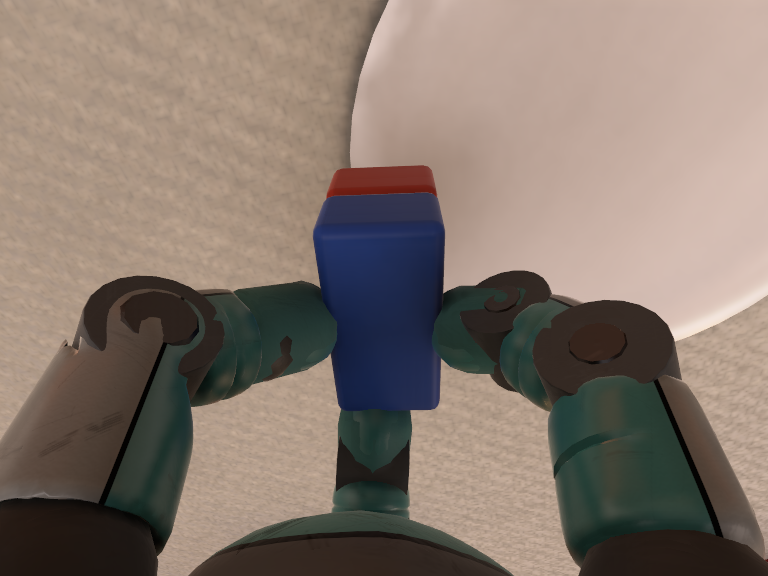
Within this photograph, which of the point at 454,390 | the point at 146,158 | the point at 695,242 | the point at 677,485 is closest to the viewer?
the point at 677,485

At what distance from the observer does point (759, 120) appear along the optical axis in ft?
0.708

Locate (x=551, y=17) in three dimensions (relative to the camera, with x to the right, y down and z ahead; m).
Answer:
(0.075, -0.120, 0.193)

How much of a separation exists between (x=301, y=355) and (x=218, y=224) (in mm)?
182

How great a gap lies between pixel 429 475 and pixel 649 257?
262 millimetres

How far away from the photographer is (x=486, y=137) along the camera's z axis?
22.4 centimetres

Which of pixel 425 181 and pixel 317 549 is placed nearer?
pixel 317 549

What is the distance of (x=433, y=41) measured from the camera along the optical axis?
0.194 meters

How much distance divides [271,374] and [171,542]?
0.515m

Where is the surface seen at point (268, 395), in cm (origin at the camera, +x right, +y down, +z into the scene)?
(-9.1, 8.4, 34.1)

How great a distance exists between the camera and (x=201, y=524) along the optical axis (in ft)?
1.508

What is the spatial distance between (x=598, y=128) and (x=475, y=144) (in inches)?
2.43

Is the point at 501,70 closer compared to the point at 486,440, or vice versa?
the point at 501,70

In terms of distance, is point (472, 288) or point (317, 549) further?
point (472, 288)

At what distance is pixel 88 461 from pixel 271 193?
0.677 ft

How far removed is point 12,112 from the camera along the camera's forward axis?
0.223m

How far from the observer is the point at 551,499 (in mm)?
415

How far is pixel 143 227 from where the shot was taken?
0.850 feet

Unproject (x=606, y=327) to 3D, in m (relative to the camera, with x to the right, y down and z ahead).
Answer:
(0.040, 0.007, 0.078)

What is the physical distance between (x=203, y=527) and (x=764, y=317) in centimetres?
53.2

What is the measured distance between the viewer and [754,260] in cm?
25.4

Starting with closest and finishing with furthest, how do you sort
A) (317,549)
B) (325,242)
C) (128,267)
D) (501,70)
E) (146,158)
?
1. (317,549)
2. (325,242)
3. (501,70)
4. (146,158)
5. (128,267)

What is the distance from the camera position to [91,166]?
0.238 meters
